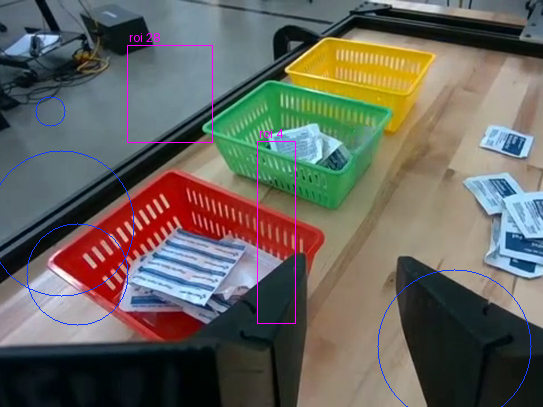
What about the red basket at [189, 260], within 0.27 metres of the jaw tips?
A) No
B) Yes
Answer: B
